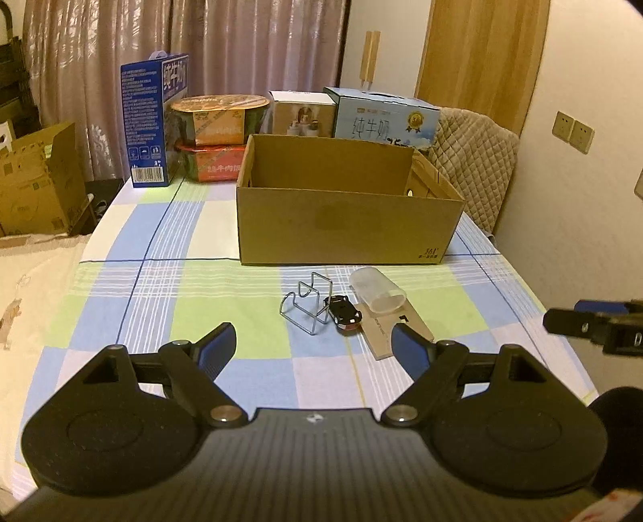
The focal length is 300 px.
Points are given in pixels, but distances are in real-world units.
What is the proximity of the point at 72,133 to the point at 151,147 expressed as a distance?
76.6 cm

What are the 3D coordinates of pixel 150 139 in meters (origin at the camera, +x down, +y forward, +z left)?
(-0.234, 0.508, 0.331)

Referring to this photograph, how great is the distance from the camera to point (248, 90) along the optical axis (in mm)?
1345

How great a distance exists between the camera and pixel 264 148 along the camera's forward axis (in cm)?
53.0

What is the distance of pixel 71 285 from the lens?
1.140ft

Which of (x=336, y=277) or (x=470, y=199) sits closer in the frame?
(x=336, y=277)

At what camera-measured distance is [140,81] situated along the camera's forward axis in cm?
42.4

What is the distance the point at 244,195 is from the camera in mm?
363

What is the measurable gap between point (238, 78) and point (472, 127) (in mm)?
1146

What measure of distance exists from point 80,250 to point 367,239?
0.906m

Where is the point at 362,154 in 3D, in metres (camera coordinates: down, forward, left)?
(-0.196, 0.559, -0.094)

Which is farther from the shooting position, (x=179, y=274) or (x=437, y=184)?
(x=437, y=184)

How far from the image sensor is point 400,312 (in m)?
0.385

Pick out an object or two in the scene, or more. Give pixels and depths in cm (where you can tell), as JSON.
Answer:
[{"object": "clear plastic cup", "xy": [377, 292]}, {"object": "desk", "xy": [168, 304], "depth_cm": 36.0}, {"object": "bent wire stand", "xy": [306, 304]}, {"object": "toy car", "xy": [344, 314], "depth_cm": 36.0}, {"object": "open cardboard box", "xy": [345, 224], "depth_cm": 40.8}]

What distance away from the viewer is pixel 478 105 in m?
0.774

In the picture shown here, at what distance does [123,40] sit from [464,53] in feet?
5.020

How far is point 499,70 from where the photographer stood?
0.696 m

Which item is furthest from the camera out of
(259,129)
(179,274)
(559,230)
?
(559,230)
